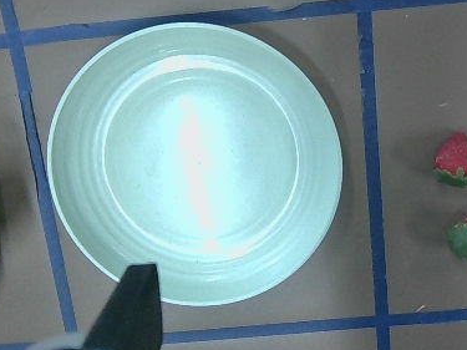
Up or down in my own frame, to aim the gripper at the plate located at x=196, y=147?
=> You'd move down.
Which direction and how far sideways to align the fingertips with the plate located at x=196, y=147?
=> 8.4 centimetres left, roughly.
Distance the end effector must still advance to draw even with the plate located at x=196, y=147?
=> Around 24.7 centimetres to go.
